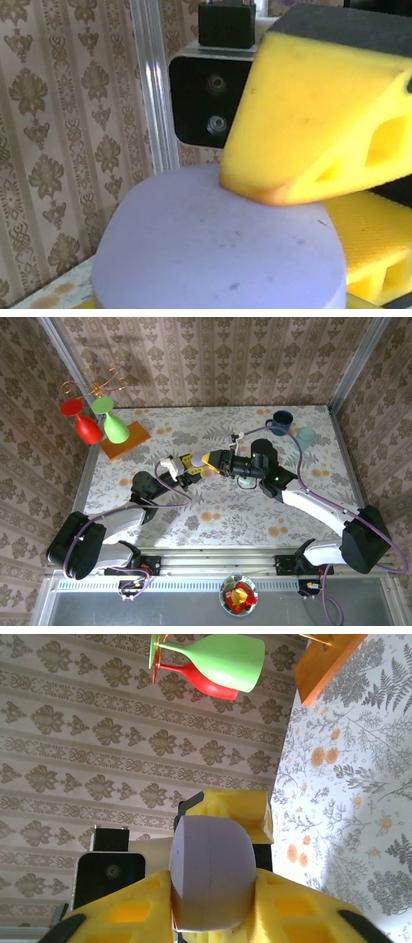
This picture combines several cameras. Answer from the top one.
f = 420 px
<question>Tell me the distance from the camera to the surface at <363, 261>.</question>
<answer>9.8 cm</answer>
<question>which is deeper the surface at <271, 36> or the case @ <219, 269></question>
<answer>The surface at <271, 36></answer>
<question>am i right that the surface at <194, 112> is further from camera than the surface at <241, 121>
True or false?</question>
<answer>True</answer>
<question>Depth reading at the surface at <184, 248>?</question>
<answer>6.4 cm</answer>
<question>I'm wondering how far the surface at <129, 227> is from the case @ <219, 269>.</question>
<answer>1.9 cm</answer>
<question>Estimate the true distance between the surface at <41, 7> and the surface at <184, 248>.</question>
<answer>69.8 cm</answer>
<question>Length of the straight line joining the surface at <194, 112> and the surface at <271, 36>?</question>
<answer>9.9 cm</answer>
<question>camera to the surface at <129, 227> distance pls</question>
<answer>7.0 cm</answer>
